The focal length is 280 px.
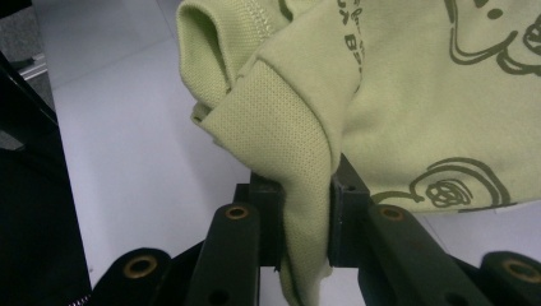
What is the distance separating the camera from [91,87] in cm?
22.0

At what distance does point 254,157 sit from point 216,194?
0.111 m

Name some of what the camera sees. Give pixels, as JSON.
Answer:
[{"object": "garment", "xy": [410, 103]}]

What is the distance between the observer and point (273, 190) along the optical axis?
0.259 feet

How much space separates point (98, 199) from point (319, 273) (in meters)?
0.166

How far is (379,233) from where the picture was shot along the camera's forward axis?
0.210ft

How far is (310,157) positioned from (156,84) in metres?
0.179

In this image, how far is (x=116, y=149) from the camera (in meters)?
0.199

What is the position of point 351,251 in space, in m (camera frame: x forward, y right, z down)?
(0.079, 0.023, 0.029)

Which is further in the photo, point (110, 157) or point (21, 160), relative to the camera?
point (21, 160)

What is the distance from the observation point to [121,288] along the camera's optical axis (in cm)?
5.1

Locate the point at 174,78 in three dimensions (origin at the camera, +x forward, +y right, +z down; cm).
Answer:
(21.5, -7.5, -5.8)

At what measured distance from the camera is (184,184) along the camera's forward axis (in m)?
0.186

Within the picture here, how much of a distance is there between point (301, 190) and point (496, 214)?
153 millimetres

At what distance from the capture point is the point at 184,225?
0.581 feet

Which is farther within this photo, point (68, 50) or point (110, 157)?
point (68, 50)

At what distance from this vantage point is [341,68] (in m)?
0.092

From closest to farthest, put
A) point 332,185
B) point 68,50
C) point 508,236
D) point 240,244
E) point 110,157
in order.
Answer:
point 240,244 → point 332,185 → point 508,236 → point 110,157 → point 68,50
